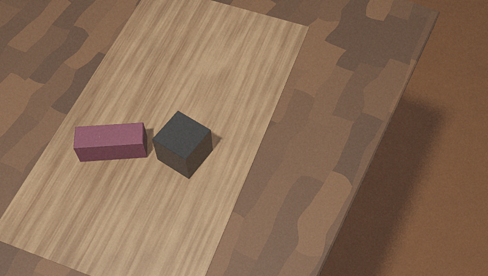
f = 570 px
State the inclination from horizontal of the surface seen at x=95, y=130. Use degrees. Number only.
0

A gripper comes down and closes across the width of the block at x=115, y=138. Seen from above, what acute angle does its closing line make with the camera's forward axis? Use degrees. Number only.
4

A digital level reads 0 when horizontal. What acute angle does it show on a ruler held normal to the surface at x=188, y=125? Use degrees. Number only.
90

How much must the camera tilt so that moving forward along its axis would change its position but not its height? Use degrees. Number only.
58

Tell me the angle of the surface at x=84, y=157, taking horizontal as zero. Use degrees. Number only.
90

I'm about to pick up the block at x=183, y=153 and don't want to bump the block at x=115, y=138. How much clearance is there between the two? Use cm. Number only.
1.1

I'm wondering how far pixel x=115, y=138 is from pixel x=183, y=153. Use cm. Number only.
7.8

